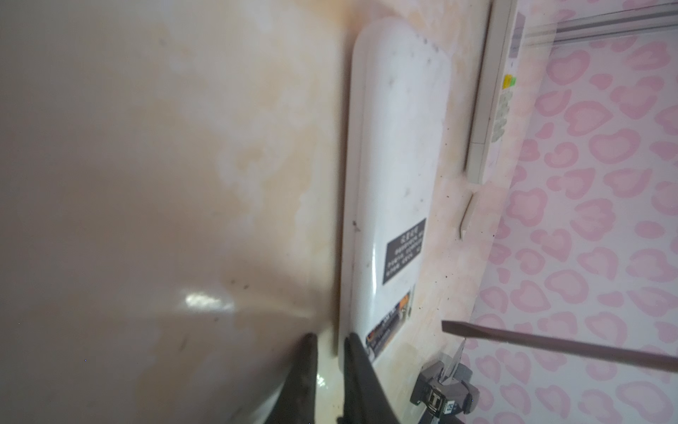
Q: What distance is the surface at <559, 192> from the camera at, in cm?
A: 56.2
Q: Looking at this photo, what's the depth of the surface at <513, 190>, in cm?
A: 61.6
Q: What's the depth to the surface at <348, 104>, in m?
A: 0.079
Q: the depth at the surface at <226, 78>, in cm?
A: 5.0
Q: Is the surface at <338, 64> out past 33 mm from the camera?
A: Yes
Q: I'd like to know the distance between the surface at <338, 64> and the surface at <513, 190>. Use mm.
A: 724
